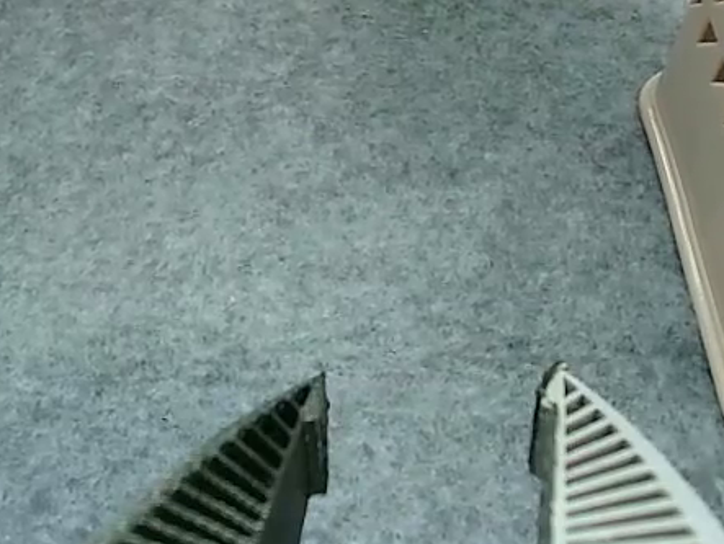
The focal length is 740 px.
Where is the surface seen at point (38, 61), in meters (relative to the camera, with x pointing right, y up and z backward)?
(-0.126, 0.082, -0.292)

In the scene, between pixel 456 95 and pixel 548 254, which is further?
pixel 456 95

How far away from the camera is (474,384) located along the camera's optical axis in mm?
220

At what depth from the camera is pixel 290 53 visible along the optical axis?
28.8 centimetres

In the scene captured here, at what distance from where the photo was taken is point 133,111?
10.94 inches

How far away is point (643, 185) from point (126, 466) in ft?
0.62

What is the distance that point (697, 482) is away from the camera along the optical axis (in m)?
0.20

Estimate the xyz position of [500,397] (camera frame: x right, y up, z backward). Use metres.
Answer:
(0.041, -0.037, -0.218)

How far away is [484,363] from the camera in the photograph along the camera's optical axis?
22.3 centimetres

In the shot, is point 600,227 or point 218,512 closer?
point 218,512

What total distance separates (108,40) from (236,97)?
0.202 ft

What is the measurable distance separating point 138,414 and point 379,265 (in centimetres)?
8.8

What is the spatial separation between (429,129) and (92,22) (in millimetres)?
146

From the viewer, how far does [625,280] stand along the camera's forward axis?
0.765 feet

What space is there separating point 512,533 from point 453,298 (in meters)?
0.07

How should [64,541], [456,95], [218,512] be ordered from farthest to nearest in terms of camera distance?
[456,95] > [64,541] > [218,512]

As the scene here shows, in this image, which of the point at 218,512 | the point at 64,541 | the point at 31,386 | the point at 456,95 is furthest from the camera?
the point at 456,95

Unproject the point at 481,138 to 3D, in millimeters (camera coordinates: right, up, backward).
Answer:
(42, 48, -263)

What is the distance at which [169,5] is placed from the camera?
0.995 ft

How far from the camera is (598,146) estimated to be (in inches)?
10.19

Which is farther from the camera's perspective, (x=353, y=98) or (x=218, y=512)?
(x=353, y=98)

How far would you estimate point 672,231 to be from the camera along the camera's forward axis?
0.24 m

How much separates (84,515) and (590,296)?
0.536 feet
